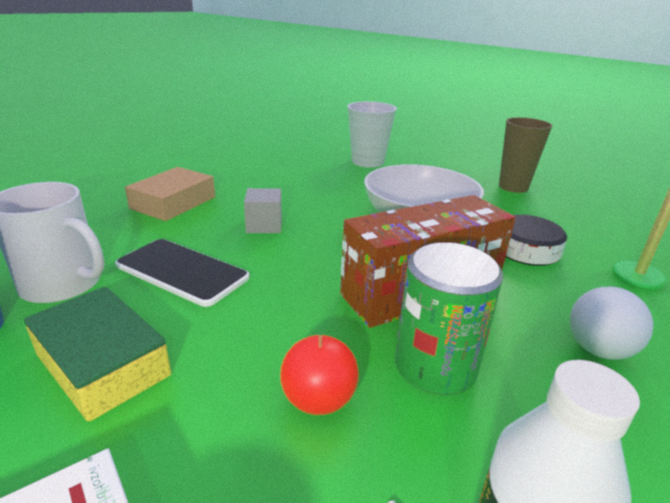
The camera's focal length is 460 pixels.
What distance is the cup @ (370, 132) from the camera at (meters)? About 0.835 m.
I want to know how far the block @ (263, 210) is from the camera. Answer in meters. 0.615 m from the camera.
From where this photo was taken, how far away is point (219, 284) (meters)? 0.507 m or so.
Please give distance of the block @ (263, 210) from the box @ (170, 193). Answer in meters. That's roughly 0.143 m.
Not the pixel distance, the real one: how far is the cup @ (370, 132) from point (133, 372) (meters)? I get 0.605 m.
Compare the depth of point (624, 422) and the box @ (170, 193); which is closer to the camera? Pretty sure it's point (624, 422).
Which object has the greater depth, point (390, 318) or point (606, 122)? The more distant is point (606, 122).
